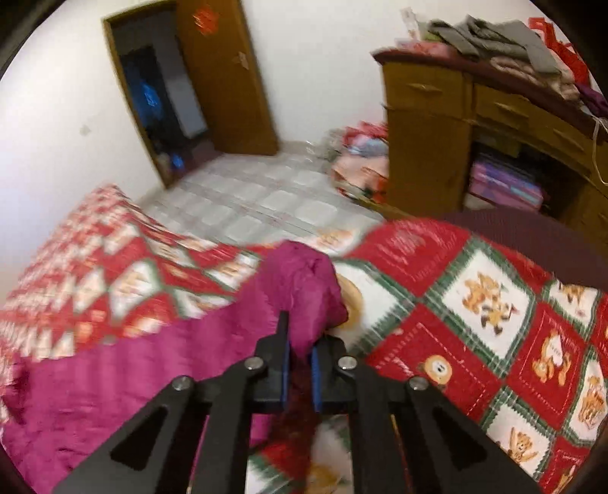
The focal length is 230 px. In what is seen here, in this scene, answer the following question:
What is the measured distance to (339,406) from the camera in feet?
0.222

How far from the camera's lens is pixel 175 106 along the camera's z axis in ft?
8.625

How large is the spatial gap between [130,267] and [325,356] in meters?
0.363

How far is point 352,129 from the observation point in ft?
3.871

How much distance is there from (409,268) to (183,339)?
0.209 meters

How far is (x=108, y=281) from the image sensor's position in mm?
296

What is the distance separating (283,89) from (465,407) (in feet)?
6.158

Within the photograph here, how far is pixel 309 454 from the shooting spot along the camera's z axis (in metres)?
0.117

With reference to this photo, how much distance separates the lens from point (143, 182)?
179.2 centimetres

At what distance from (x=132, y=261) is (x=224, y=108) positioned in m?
2.074

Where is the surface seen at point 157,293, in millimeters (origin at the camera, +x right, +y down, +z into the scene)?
(-184, 45, 259)

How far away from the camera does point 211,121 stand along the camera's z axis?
2032 millimetres

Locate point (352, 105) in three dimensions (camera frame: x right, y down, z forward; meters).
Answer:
(0.320, -0.953, 1.196)

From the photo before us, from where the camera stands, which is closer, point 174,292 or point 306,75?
point 174,292

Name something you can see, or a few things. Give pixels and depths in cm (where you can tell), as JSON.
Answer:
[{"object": "open wooden door", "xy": [228, 76], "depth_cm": 145.2}, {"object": "jacket", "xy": [300, 281]}, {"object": "wooden desk", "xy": [429, 152], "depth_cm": 63.6}]

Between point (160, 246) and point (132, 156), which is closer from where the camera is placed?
point (160, 246)

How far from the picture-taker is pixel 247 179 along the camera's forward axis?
1.739m

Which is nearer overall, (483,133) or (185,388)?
(185,388)
